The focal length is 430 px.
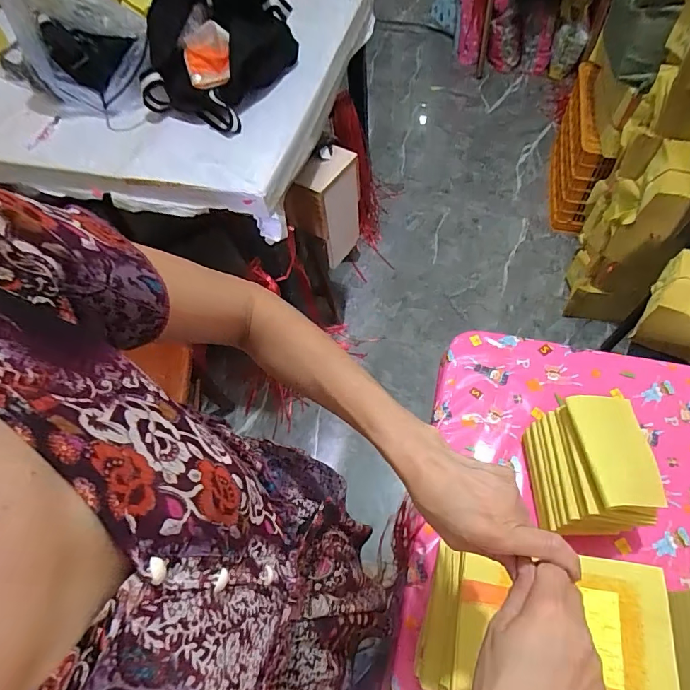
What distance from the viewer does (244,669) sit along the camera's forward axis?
0.837 ft

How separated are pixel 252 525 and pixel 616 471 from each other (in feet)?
1.501

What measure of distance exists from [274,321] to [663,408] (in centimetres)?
66.1

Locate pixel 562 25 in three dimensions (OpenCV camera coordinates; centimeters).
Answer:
(108.0, -155.2, 210.5)

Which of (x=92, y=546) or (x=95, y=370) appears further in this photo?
(x=95, y=370)

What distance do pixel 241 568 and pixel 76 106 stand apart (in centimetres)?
118.3

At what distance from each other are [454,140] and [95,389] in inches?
93.49

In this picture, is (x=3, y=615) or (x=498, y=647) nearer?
(x=3, y=615)

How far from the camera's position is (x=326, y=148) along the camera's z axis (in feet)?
4.157

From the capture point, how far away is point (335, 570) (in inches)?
17.22

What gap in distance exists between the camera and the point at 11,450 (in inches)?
7.29

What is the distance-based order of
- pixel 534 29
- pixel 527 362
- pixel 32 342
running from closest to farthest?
pixel 32 342 < pixel 527 362 < pixel 534 29

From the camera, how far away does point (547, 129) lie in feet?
6.820

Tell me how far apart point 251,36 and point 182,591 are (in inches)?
46.67

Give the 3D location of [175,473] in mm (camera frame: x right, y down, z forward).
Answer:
(-88, 70, 243)

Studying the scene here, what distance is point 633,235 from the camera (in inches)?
48.49

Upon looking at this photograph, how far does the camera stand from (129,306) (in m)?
0.305

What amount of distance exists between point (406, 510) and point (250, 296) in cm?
35.9

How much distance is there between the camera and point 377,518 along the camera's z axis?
4.477 feet

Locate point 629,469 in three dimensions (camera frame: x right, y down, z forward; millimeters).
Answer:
(367, 160, 502)

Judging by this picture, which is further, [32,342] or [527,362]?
[527,362]

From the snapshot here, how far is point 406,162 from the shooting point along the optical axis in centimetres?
215.6

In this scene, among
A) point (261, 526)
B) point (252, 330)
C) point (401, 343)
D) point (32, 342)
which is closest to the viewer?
point (32, 342)
